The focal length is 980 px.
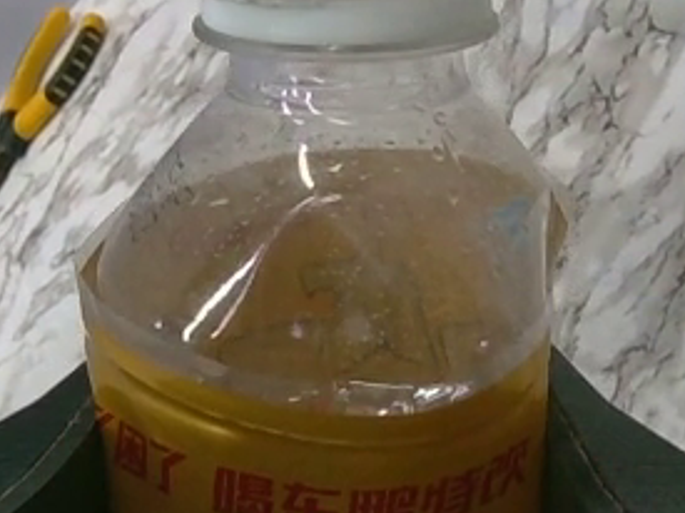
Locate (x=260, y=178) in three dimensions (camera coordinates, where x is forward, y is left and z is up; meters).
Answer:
(0.099, 0.008, 0.008)

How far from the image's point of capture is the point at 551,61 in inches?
14.88

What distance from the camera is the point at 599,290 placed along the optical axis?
12.88 inches

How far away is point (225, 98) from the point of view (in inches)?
4.20

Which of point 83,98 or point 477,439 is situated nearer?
point 477,439

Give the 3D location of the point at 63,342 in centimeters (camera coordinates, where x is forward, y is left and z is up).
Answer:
(49.2, 13.8, -4.2)

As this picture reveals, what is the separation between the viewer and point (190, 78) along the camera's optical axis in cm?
51.9

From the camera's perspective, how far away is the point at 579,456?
96 millimetres

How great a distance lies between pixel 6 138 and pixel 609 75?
379 mm

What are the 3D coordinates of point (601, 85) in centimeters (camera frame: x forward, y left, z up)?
(35.9, -9.7, 6.4)

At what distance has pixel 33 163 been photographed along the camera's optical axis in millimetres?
582

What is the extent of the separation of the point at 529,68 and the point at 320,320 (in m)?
0.311

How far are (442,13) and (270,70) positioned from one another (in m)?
0.018

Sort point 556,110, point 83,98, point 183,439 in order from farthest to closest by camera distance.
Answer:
point 83,98 → point 556,110 → point 183,439

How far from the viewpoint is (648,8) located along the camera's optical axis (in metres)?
0.361

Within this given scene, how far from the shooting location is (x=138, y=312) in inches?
3.87

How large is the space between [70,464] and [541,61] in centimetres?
31.8

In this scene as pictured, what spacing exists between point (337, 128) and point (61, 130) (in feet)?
1.674

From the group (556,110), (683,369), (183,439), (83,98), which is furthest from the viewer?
(83,98)

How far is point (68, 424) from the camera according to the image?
10.5 centimetres

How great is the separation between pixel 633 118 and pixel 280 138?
10.70 inches

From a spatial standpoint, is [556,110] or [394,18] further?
[556,110]

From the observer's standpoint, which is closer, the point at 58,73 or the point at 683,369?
the point at 683,369
